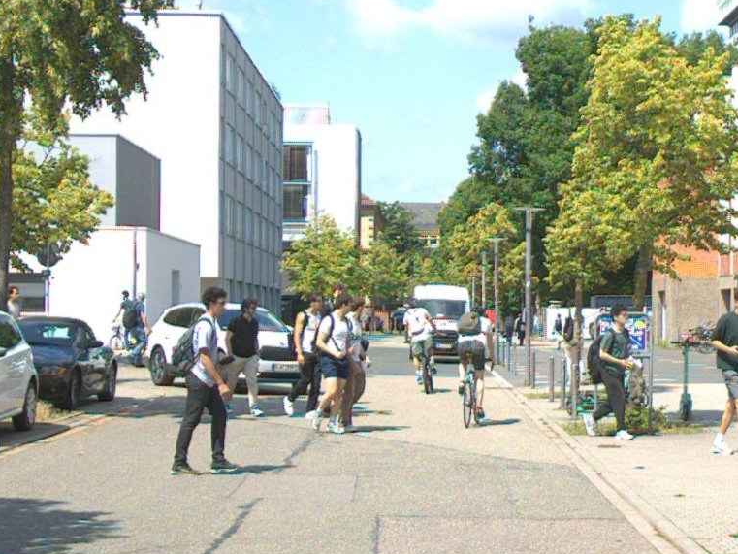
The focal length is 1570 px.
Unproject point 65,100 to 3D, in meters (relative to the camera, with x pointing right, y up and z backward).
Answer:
(-3.75, 2.08, -19.77)

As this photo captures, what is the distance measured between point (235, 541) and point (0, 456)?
6515 mm

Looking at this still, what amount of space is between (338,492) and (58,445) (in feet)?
17.3

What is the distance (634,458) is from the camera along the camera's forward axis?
17.8 meters

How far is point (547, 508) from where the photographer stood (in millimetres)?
13342

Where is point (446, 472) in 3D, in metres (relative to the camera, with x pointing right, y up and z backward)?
(0.81, -1.92, -16.14)

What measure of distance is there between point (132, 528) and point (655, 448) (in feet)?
29.2

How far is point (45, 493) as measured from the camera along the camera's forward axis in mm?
13943

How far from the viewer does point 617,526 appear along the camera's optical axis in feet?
40.0

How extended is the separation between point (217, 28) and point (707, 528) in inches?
2792

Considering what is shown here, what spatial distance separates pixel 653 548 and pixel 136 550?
363cm

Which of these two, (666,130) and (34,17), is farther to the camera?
(666,130)

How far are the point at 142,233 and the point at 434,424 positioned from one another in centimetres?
3941

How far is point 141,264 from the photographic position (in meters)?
61.2

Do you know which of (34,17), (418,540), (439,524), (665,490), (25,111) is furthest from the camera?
(25,111)

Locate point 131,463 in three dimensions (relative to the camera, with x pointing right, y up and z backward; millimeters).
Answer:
(-2489, -1869, -16619)

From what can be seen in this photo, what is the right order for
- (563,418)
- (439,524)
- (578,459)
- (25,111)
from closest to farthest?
(439,524) < (578,459) < (25,111) < (563,418)

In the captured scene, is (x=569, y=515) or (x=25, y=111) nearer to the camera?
(x=569, y=515)

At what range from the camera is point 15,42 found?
2025 centimetres

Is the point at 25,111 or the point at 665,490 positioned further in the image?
the point at 25,111

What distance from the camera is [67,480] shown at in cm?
1492

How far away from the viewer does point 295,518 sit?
12.4m

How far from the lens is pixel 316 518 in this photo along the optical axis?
490 inches
